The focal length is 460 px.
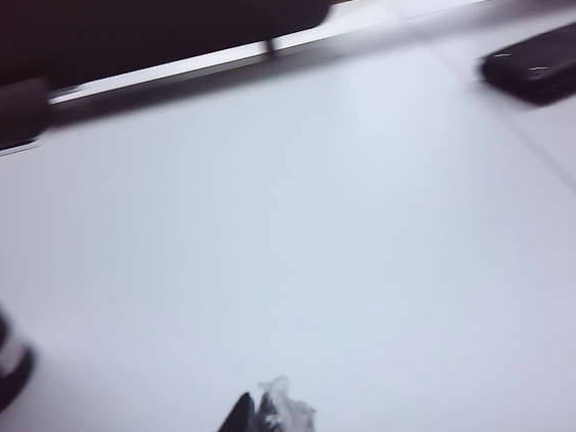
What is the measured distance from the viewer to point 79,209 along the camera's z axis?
17.32 inches

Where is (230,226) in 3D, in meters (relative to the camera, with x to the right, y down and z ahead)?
(-0.046, 0.008, 0.364)

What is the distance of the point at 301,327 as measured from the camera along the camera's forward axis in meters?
0.267

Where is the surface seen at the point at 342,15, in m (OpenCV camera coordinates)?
(0.093, -0.341, 0.780)

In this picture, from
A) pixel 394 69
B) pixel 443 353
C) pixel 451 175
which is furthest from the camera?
pixel 394 69

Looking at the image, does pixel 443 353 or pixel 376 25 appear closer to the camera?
pixel 443 353

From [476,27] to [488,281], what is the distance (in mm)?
454

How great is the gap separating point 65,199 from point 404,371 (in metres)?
0.374

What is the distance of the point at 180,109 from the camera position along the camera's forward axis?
23.35 inches

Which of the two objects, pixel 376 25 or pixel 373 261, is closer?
pixel 373 261

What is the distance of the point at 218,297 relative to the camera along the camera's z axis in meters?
0.302

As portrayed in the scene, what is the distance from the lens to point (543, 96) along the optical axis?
40.6 centimetres

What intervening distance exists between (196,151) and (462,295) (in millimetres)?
320

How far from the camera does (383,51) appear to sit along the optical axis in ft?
1.965

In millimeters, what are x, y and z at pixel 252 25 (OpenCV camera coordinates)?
(-51, -271, 655)

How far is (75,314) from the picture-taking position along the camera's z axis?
321mm

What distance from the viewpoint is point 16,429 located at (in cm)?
25.5

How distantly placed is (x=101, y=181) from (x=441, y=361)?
381 mm

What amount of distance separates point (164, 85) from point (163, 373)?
1.704 feet

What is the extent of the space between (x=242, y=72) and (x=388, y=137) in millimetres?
316

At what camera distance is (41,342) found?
0.306m

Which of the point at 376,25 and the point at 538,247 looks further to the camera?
the point at 376,25

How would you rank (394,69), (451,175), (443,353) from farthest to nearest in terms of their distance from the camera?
(394,69)
(451,175)
(443,353)
